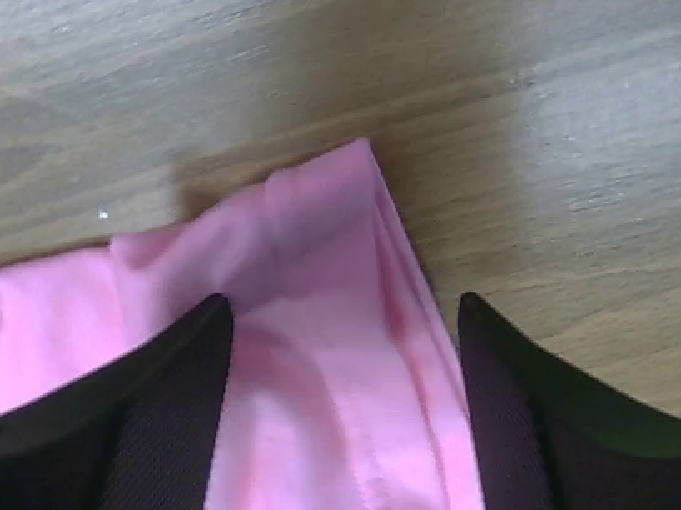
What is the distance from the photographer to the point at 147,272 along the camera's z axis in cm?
14.8

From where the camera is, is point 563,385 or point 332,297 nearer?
point 563,385

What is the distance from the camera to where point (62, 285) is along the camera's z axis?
0.171 metres

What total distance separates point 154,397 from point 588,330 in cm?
11.2

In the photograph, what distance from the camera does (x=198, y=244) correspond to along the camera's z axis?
0.481ft

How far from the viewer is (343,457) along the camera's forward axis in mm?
173

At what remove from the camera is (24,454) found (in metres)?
0.066

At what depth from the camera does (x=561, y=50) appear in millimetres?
130

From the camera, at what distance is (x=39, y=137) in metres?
0.152

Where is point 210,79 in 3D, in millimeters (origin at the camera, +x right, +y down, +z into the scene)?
(-28, -38, 141)

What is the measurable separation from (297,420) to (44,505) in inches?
3.94

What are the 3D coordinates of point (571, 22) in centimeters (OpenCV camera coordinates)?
(4.7, -4.7, 12.7)

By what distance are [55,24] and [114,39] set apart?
1.3 cm

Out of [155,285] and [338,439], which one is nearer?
[155,285]

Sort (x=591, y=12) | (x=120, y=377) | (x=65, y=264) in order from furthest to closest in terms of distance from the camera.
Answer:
(x=65, y=264)
(x=591, y=12)
(x=120, y=377)

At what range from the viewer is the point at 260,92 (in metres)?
0.141

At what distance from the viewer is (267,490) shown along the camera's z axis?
0.569ft

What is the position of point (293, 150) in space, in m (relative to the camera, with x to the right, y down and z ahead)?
(-0.010, -0.024, 0.147)

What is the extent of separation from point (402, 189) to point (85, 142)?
0.242 feet

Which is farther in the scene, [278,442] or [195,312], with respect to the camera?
[278,442]

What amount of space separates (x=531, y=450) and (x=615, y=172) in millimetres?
81

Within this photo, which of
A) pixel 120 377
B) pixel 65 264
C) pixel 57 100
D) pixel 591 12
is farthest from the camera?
pixel 65 264

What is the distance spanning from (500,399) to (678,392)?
95 millimetres
